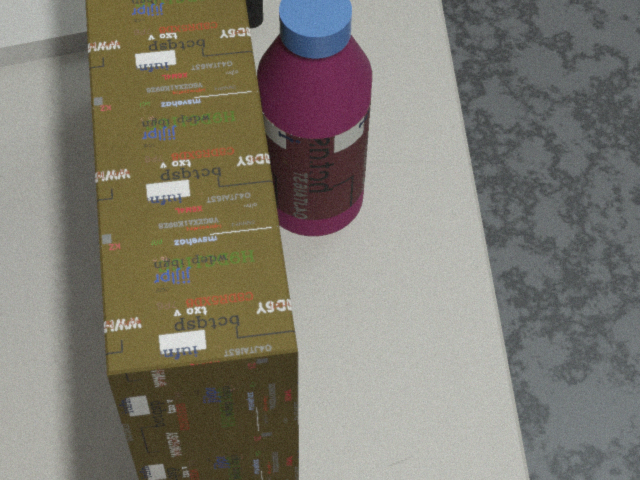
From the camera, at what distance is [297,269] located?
0.592 metres

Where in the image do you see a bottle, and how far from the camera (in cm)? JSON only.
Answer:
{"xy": [316, 116], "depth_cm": 52.3}

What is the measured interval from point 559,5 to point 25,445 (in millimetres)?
1373

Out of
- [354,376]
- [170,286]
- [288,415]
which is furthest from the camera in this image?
[354,376]

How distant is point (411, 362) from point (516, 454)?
0.208 feet

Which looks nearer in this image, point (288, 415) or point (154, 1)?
point (288, 415)

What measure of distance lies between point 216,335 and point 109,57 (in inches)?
4.44

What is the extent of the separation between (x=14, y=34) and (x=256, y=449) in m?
0.328

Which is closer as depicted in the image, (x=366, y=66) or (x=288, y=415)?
(x=288, y=415)

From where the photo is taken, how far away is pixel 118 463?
0.539 m

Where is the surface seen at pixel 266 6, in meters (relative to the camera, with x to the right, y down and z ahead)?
(-0.030, -0.130, 0.682)

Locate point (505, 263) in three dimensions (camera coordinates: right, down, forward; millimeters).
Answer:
(231, 29, 1528)

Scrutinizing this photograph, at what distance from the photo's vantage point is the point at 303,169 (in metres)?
0.555

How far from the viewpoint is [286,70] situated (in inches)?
20.29

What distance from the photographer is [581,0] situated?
1.764m

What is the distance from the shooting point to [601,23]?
1742mm

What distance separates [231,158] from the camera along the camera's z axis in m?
0.392

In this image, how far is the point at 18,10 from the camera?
0.659 m
